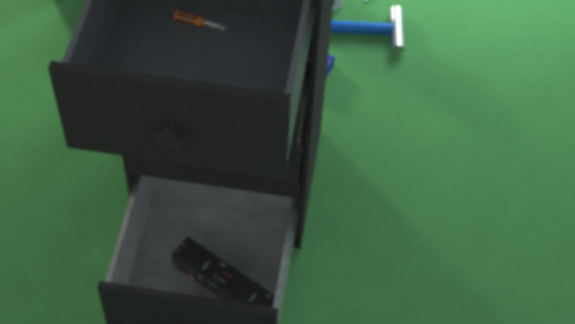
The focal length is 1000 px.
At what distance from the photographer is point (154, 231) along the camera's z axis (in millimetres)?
1781

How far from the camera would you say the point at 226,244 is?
1771 mm

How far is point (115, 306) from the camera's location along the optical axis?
1.585 m

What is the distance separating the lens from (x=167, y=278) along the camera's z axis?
5.668 feet

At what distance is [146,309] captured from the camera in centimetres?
157.6

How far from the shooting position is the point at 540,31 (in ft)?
6.919

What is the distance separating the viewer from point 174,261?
5.650 ft

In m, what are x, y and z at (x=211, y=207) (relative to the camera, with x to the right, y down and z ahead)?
(-0.138, 0.082, 1.814)

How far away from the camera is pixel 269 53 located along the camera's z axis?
1.370m

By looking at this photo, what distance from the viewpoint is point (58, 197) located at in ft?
6.000
